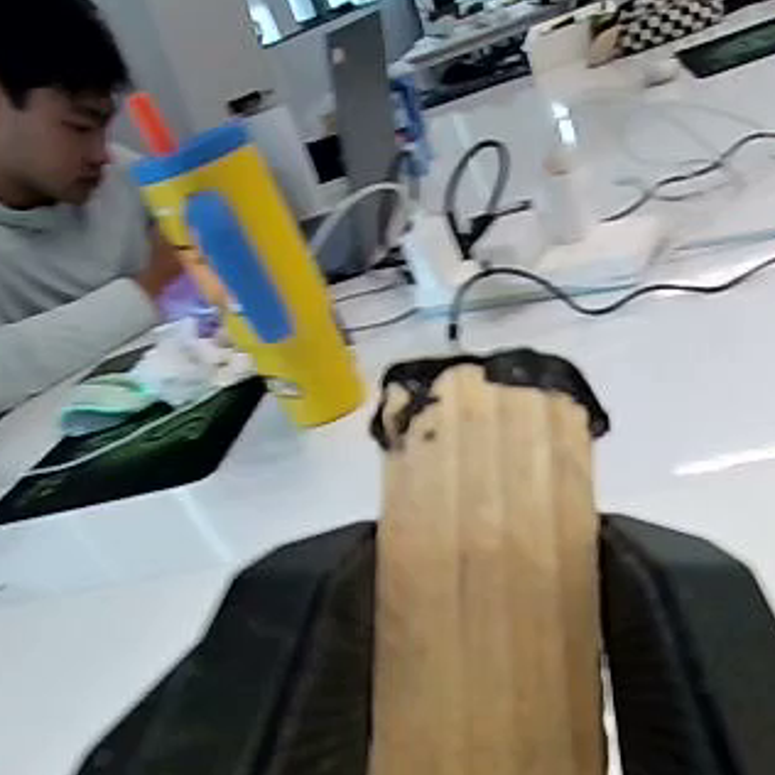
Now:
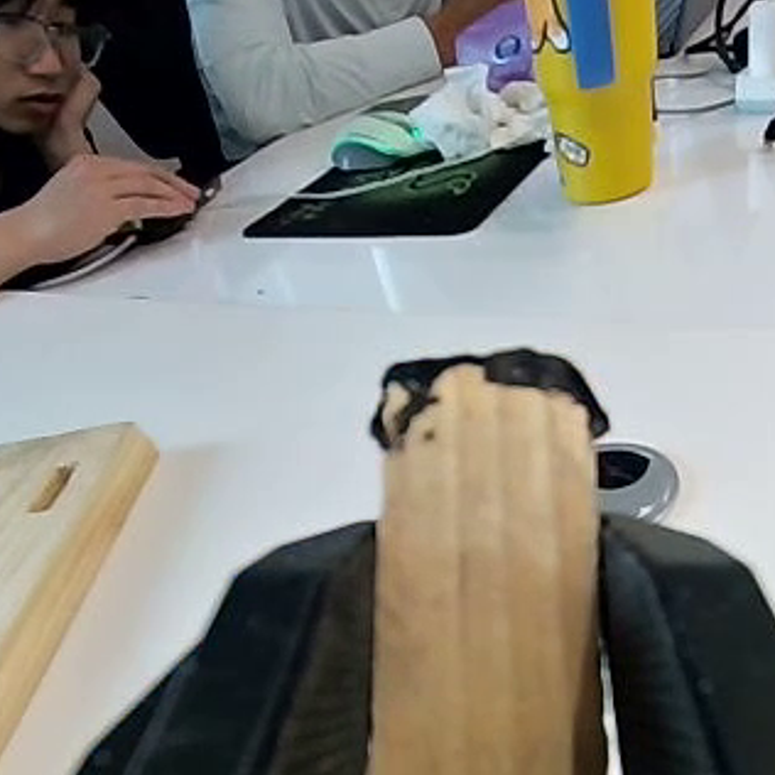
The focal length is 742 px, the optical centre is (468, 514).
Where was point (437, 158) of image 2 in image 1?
[167, 408]
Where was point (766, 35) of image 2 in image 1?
[423, 256]
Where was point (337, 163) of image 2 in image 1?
[68, 430]
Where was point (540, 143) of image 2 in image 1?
[260, 378]
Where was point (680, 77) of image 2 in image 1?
[372, 292]
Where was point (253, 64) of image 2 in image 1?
out of view
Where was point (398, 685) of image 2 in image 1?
moved
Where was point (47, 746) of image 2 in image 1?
out of view
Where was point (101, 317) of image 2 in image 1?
out of view
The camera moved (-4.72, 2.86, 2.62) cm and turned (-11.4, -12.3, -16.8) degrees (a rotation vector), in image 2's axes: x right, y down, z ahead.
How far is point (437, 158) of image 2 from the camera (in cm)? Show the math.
Same point in image 1: (167, 408)
Lens distortion: small
Without the rotation = (167, 408) rotated by (11.4, 12.3, 16.8) degrees = (391, 202)
Shift in x = 391 − 437 = -46 px
Pixels from centre = 391 − 468 = -77 px
Depth = (focal length × move right − pixels from centre × move ahead) / shift = (742 × (-4.72) − (-77) × 2.62) / (-46) = (-3502.24 − (-201.74)) / (-46) = -3300.5 / (-46) = 71.8 cm
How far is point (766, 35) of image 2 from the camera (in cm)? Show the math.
Same point in image 1: (423, 256)
Lens distortion: small
Without the rotation = (423, 256) rotated by (11.4, 12.3, 16.8) degrees = (695, 92)
Shift in x = 695 − 766 = -71 px
Pixels from centre = 695 − 468 = 227 px
Depth = (focal length × move right − pixels from centre × move ahead) / shift = (742 × (-4.72) − 227 × 2.62) / (-71) = (-3502.24 − 594.74) / (-71) = -4096.98 / (-71) = 57.7 cm
